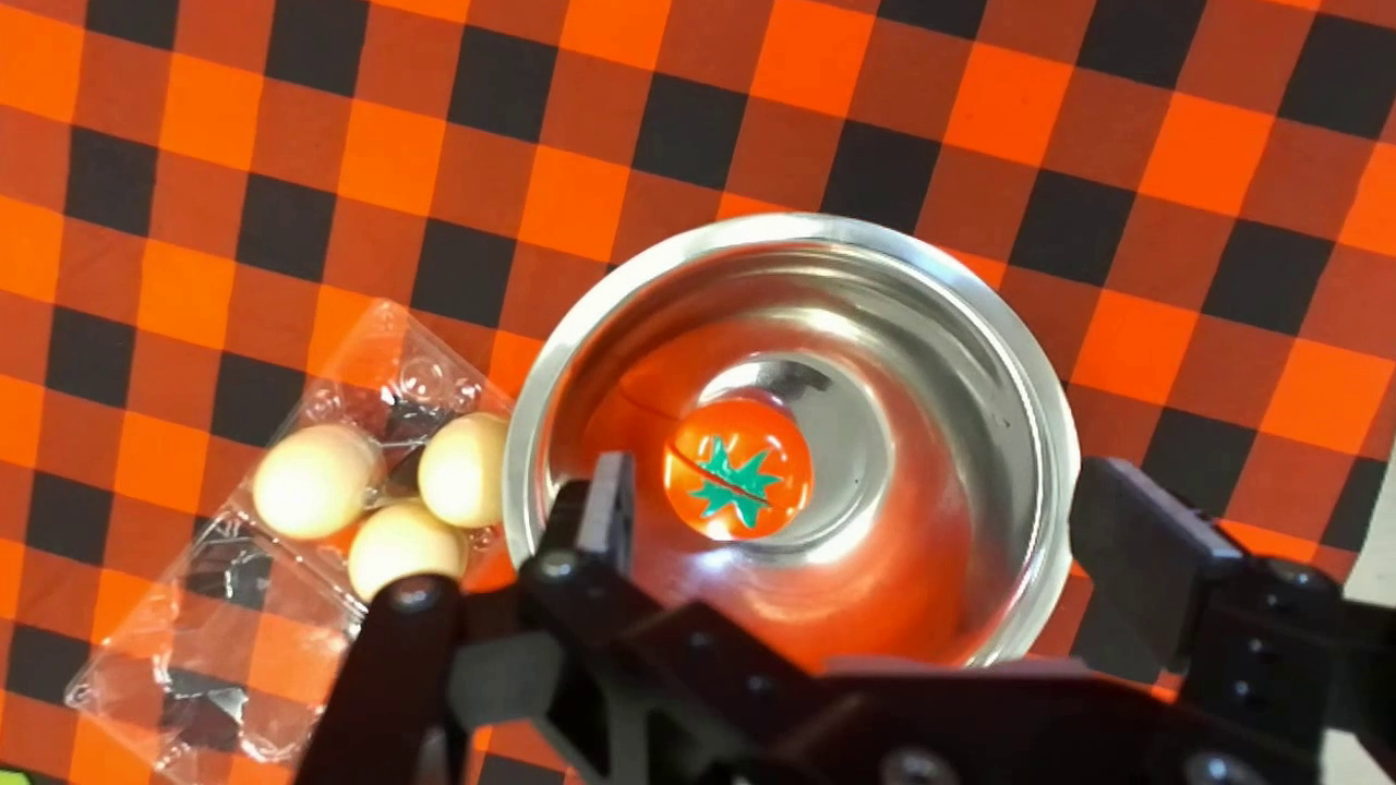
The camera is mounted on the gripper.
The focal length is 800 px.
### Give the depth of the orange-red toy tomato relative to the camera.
0.299m.

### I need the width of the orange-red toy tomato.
0.056m.

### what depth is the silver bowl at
0.311m.

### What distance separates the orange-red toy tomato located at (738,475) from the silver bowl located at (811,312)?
0.070m.

